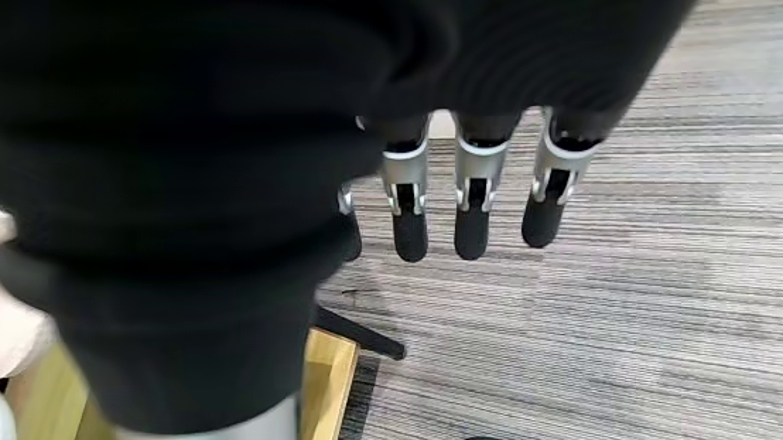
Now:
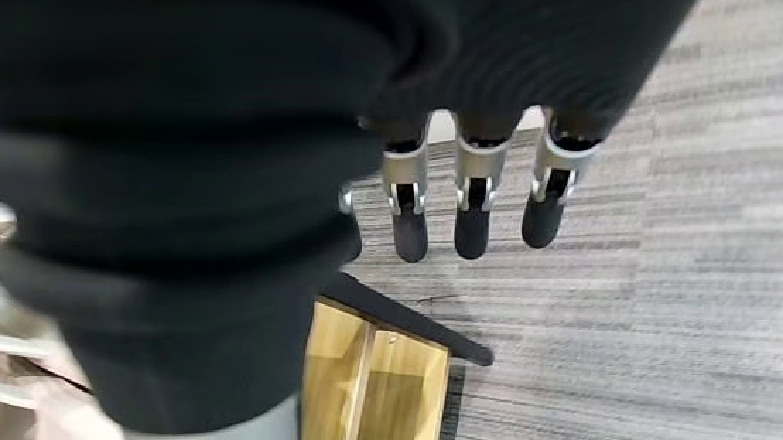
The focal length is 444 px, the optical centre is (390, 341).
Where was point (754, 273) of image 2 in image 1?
[632, 293]
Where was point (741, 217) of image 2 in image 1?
[628, 242]
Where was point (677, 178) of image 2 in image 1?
[579, 202]
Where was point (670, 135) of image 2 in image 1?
hidden
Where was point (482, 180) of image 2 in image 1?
on the gripper
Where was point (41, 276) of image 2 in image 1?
on the gripper
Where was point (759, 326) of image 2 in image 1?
[632, 340]
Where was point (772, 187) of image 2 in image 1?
[656, 218]
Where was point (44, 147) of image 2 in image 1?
on the gripper
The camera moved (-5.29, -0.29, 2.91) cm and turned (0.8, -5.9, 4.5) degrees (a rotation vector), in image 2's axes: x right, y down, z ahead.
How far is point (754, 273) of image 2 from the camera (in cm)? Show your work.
In image 1: (632, 293)
Lens distortion: small
Without the rotation = (632, 293) rotated by (-0.8, 5.9, -4.5) degrees = (690, 274)
Parallax in x = 690 - 754 = -64 px
Pixels from centre = 690 - 390 = 300 px
Depth = (focal length * move right - pixels from centre * move ahead) / parallax = (444 * (-5.29) - 300 * 2.91) / (-64) = (-2348.76 - 873) / (-64) = -3221.76 / (-64) = 50.3 cm
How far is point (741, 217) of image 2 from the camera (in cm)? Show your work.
In image 1: (628, 242)
Lens distortion: small
Without the rotation = (628, 242) rotated by (-0.8, 5.9, -4.5) degrees = (680, 221)
Parallax in x = 680 - 741 = -61 px
Pixels from centre = 680 - 390 = 290 px
Depth = (focal length * move right - pixels from centre * move ahead) / parallax = (444 * (-5.29) - 290 * 2.91) / (-61) = (-2348.76 - 843.9) / (-61) = -3192.66 / (-61) = 52.3 cm
